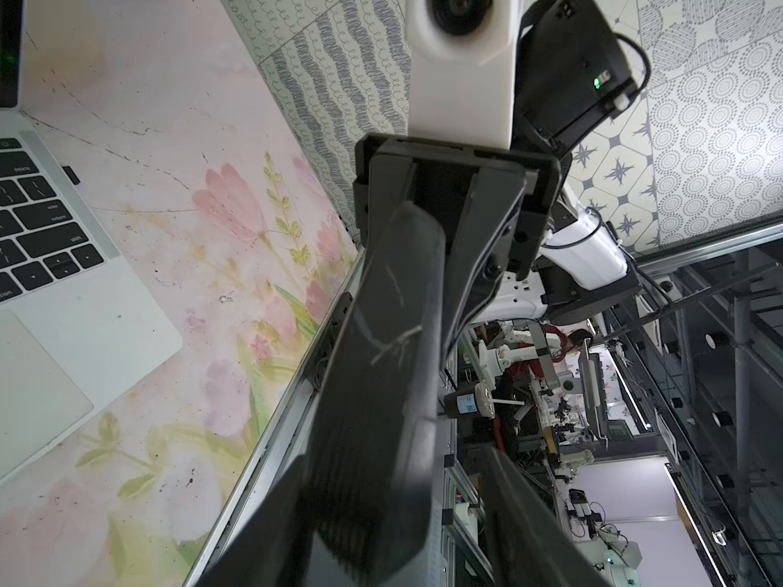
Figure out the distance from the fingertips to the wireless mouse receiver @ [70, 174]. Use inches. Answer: 14.2
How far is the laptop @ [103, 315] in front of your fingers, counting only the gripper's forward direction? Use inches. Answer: 6.7
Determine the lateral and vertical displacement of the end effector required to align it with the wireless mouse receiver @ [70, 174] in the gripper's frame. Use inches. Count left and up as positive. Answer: (+10.9, +1.6)
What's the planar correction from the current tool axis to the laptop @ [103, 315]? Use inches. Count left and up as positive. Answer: (+9.6, -2.1)
